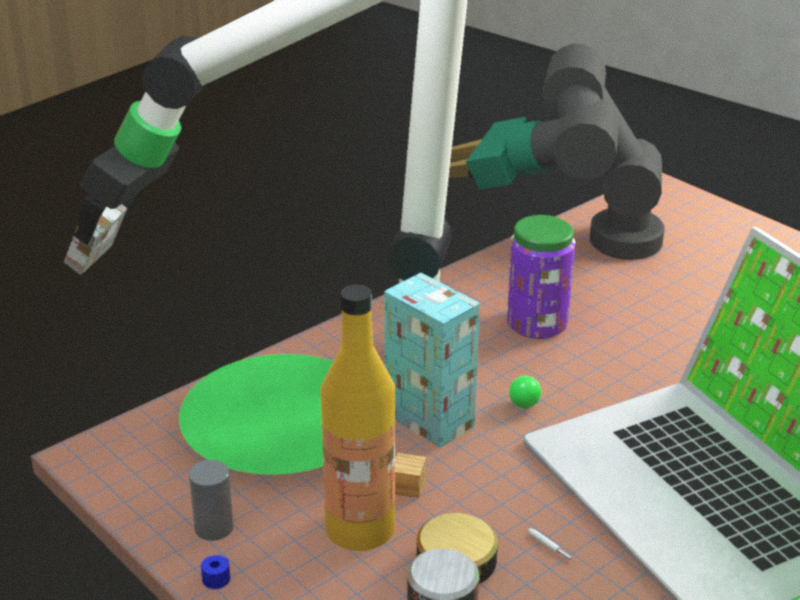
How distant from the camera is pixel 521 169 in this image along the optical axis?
1.81 metres

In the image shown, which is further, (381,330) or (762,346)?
(381,330)

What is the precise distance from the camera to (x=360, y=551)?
1.38 metres

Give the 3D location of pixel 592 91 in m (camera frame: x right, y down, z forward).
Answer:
(0.266, -0.288, 1.781)

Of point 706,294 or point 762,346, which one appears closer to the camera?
point 762,346

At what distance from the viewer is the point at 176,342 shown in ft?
10.67

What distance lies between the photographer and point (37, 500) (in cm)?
274.1

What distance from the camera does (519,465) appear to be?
150.2 centimetres

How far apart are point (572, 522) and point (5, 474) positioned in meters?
1.75

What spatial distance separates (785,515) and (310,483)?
528 millimetres

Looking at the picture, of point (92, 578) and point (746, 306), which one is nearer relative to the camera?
point (746, 306)

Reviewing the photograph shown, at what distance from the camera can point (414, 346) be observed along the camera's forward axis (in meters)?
1.49

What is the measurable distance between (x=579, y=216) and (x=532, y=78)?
9.190ft

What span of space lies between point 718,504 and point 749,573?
107mm

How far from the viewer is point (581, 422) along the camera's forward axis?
1.55m

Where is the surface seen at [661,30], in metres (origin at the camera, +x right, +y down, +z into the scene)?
(0.937, -0.966, 4.628)

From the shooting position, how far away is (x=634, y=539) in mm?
1379
